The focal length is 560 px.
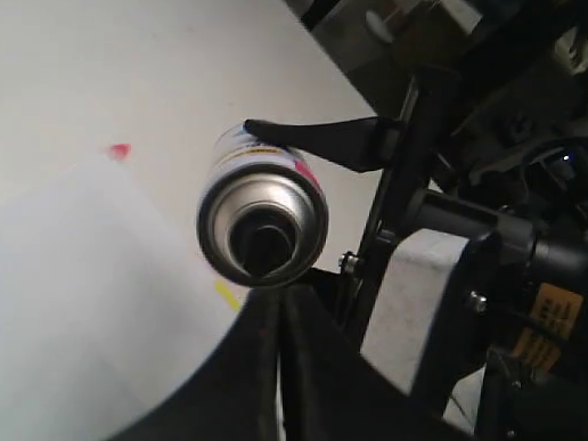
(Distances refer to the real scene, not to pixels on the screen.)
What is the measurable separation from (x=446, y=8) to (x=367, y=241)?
348.7 cm

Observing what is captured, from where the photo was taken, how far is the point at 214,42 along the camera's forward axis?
0.644 meters

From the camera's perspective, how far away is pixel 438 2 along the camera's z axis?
3428mm

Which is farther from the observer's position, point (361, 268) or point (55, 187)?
point (55, 187)

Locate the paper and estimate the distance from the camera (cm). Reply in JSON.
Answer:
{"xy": [50, 295], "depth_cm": 34.4}

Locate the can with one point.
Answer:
(260, 196)

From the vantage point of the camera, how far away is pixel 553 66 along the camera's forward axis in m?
2.885

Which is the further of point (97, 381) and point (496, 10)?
point (496, 10)

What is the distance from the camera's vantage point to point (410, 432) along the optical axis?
66mm

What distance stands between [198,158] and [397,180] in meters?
0.283

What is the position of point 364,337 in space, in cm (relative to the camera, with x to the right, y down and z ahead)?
(2.7, 4.5, 22.1)

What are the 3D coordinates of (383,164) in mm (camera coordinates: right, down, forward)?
(45, -28, 282)

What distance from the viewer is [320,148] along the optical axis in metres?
0.286

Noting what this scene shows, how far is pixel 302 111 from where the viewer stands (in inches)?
27.53

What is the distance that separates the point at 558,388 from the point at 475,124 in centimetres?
264.1

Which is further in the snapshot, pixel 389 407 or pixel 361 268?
pixel 361 268

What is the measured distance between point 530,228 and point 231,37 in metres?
0.511

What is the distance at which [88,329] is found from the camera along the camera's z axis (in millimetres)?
349

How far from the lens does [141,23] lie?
0.567 m
